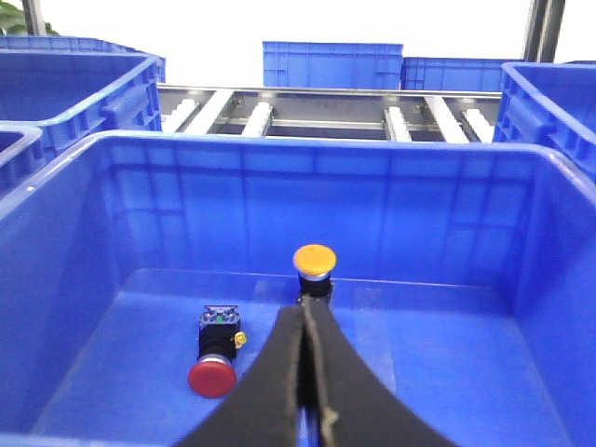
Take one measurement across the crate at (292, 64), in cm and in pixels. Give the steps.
Actual size ~ 37.4 cm
Edges: (263, 64), (400, 66)
Size in pixels = sqrt((400 - 263)**2 + (66 - 64)**2) = 137 px
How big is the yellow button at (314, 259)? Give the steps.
Actual size ~ 3.7 cm
Edges: (293, 259), (336, 259)
Size in pixels = 336 - 293 = 43 px
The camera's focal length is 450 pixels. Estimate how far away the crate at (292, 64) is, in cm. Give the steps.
Distance from the camera = focal length * actual size / size in pixels = 450 * 37.4 / 137 = 122.8 cm
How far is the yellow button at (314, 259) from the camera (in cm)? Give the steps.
Distance from the camera = focal length * actual size / size in pixels = 450 * 3.7 / 43 = 38.7 cm
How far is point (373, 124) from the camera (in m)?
0.993
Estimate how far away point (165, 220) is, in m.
0.467
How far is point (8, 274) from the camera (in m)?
0.312
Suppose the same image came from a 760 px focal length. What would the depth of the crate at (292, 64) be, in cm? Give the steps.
Distance from the camera = focal length * actual size / size in pixels = 760 * 37.4 / 137 = 207.5 cm
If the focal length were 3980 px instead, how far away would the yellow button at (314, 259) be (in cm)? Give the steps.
Distance from the camera = focal length * actual size / size in pixels = 3980 * 3.7 / 43 = 342.5 cm
